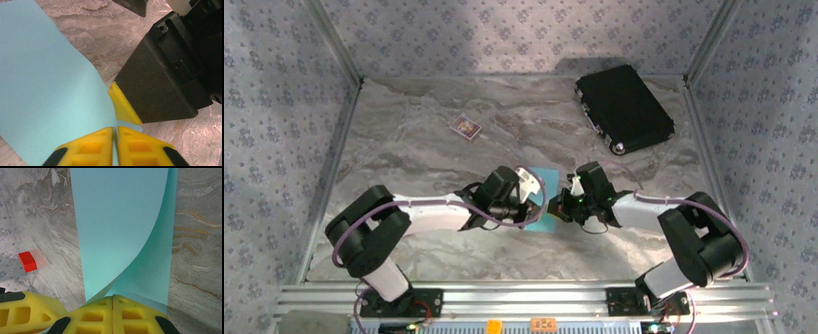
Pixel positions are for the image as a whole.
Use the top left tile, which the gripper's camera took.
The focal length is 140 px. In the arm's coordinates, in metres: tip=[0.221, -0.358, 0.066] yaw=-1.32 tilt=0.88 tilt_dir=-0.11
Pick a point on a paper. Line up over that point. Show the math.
Paper: at (45, 86)
Spot straight below the gripper: (94, 133)
Error right in the image ≈ -0.052 m
Error up in the image ≈ 0.043 m
Image right, in the arm's axes = (cos(yaw), sin(yaw)) = (cos(-1.32), sin(-1.32)) = (0.248, -0.969)
Image up, in the arm's axes = (-sin(yaw), cos(yaw)) = (0.969, 0.248)
Move = error right × image right + error up × image up = -0.052 × (0.248, -0.969) + 0.043 × (0.969, 0.248) = (0.029, 0.061) m
Goal = tip + move = (0.221, -0.358) + (0.029, 0.061) = (0.250, -0.297) m
Length of the move = √(0.029² + 0.061²) = 0.068 m
Already lined up (within 0.02 m)? 0.068 ≥ 0.02, so no
